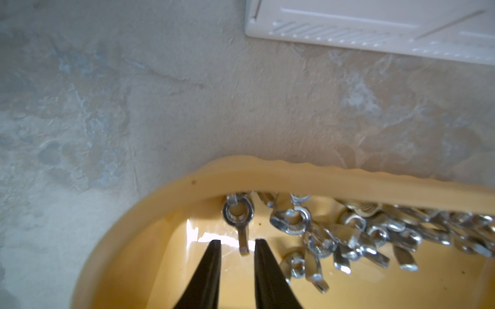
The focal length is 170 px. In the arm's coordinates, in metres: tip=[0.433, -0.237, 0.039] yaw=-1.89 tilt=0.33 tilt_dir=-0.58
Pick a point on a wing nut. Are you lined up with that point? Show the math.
Wing nut: pixel (238, 214)
Going straight down, the gripper lands at: (238, 234)
Error right in the image ≈ 0.000 m
Error up in the image ≈ 0.012 m
Image right, in the arm's axes = (cos(yaw), sin(yaw)) = (cos(-1.89), sin(-1.89)) = (-0.314, -0.949)
Image up, in the arm's axes = (-sin(yaw), cos(yaw)) = (0.949, -0.314)
Move = error right · image right + error up · image up = 0.000 · (-0.314, -0.949) + 0.012 · (0.949, -0.314) = (0.011, -0.004) m
Target = tip + move = (0.433, -0.237) + (0.011, -0.004) = (0.444, -0.241) m
Distance to move = √(0.011² + (-0.004)²) = 0.012 m
Lined up (within 0.02 m)? 0.012 < 0.02, so yes
